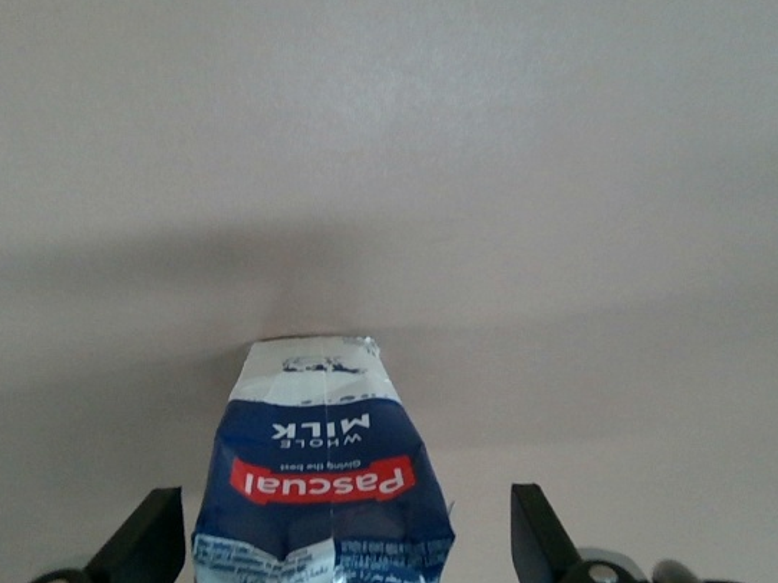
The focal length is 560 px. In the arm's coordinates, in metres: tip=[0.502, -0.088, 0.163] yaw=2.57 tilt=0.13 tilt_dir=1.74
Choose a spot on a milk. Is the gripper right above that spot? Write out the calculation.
Milk: at (323, 513)
Where the gripper would land: (347, 494)
Offset right in the image ≈ -0.006 m
Offset up in the image ≈ 0.004 m
Image right, in the arm's axes = (cos(yaw), sin(yaw)) = (cos(2.57), sin(2.57)) = (-0.841, 0.541)
Image up, in the arm's axes = (-sin(yaw), cos(yaw)) = (-0.541, -0.841)
Move = offset right · image right + offset up · image up = -0.006 · (-0.841, 0.541) + 0.004 · (-0.541, -0.841) = (0.003, -0.007) m
New position = tip + move = (0.502, -0.088) + (0.003, -0.007) = (0.505, -0.095) m
Distance to move = √(0.003² + (-0.007)²) = 0.008 m
Lined up (within 0.02 m)? 0.008 < 0.02, so yes
